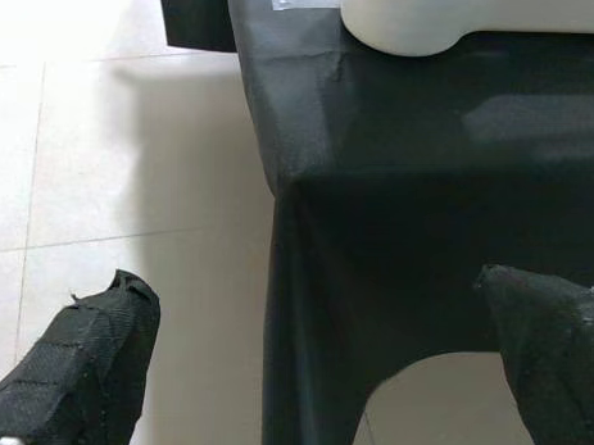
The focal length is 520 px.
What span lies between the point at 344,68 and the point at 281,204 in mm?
83

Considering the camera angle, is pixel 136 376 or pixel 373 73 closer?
pixel 136 376

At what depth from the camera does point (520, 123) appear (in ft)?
0.83

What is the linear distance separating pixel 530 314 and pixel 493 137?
0.590 feet

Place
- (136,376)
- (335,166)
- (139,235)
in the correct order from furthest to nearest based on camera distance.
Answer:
(139,235) > (335,166) > (136,376)

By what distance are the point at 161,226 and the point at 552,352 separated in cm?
92.2

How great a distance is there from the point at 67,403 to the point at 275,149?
7.55 inches

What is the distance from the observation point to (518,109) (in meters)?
0.26

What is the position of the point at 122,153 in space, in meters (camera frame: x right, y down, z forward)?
(-0.353, -0.140, 1.058)

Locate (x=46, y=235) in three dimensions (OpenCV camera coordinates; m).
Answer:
(-0.449, 0.023, 0.926)

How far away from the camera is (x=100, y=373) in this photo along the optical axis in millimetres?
72

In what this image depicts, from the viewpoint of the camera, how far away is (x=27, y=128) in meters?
1.08

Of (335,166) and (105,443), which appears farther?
(335,166)

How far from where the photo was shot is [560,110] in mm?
263

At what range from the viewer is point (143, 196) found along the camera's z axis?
0.99 m

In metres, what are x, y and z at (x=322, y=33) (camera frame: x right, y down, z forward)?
(0.014, -0.104, 0.292)

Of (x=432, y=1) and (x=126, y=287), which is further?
(x=432, y=1)

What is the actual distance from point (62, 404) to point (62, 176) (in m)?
1.05

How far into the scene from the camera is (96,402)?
0.07 metres

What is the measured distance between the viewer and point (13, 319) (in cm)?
82.4

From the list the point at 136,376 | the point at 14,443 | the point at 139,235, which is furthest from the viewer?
the point at 139,235

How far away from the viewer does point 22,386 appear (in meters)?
0.06
